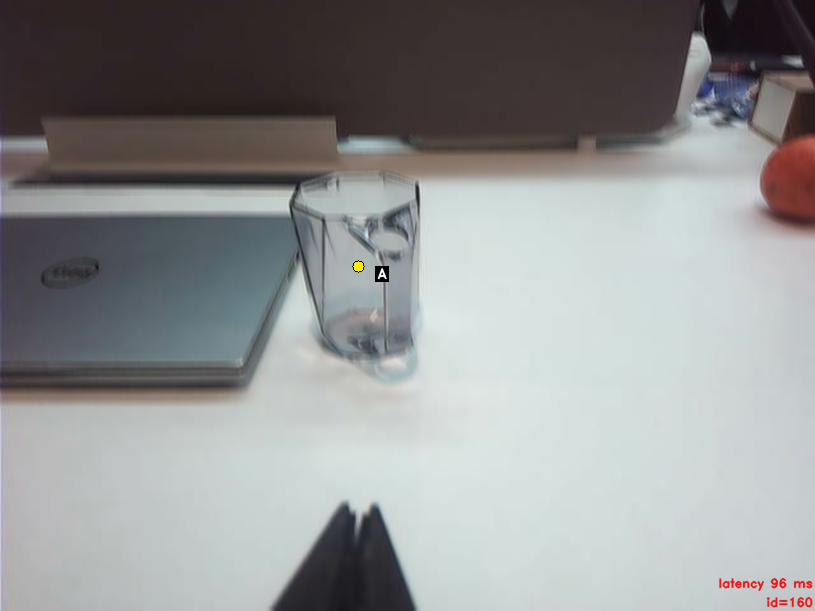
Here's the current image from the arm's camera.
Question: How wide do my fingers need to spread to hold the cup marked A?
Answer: 70 mm.

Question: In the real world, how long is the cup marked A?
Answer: 122 mm.

